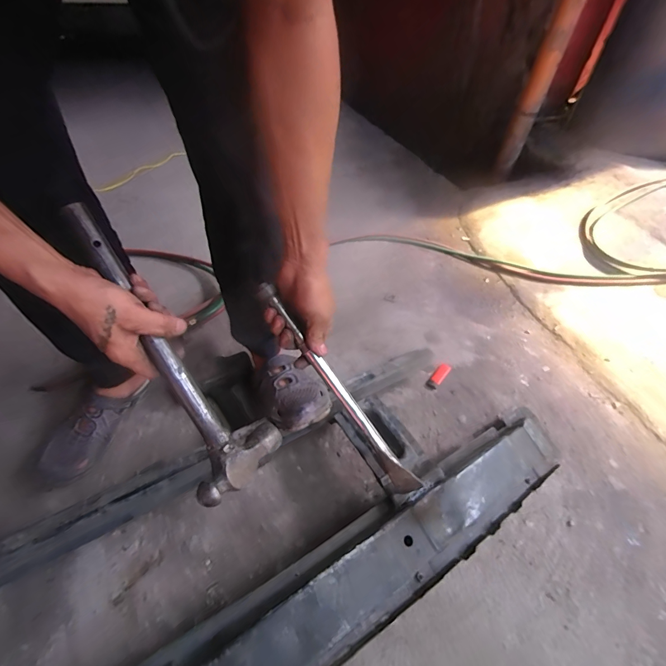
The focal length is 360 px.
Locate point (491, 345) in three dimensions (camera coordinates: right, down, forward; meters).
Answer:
(0.397, 0.030, 0.909)

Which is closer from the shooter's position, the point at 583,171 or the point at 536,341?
the point at 536,341

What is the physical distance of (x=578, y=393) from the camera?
0.828m

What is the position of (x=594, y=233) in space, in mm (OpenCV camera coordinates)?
(804, -306, 1117)

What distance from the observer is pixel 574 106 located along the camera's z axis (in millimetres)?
1494

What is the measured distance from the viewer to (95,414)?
2.132 ft

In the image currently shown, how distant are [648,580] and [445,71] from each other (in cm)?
210.8

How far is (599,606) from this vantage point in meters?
0.549

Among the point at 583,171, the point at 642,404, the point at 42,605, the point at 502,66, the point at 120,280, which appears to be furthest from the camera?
the point at 502,66

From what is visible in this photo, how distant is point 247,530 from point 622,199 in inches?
56.17

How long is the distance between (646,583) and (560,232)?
0.973m

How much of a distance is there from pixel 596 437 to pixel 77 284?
0.923 meters

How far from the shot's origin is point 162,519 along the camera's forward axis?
0.593 metres

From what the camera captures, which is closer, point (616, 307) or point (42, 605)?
point (42, 605)

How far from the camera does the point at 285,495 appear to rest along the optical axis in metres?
0.631

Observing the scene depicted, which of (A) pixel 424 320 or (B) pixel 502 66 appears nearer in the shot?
(A) pixel 424 320

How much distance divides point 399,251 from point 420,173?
0.664 m

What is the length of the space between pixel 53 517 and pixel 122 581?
0.137 m

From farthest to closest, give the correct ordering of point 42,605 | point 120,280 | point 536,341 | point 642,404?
point 536,341 → point 642,404 → point 42,605 → point 120,280

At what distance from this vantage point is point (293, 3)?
0.308m

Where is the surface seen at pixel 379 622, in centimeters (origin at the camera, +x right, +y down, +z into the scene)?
(6.0, 37.8, 47.6)

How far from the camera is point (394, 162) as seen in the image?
1688 millimetres

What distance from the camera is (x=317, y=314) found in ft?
1.469
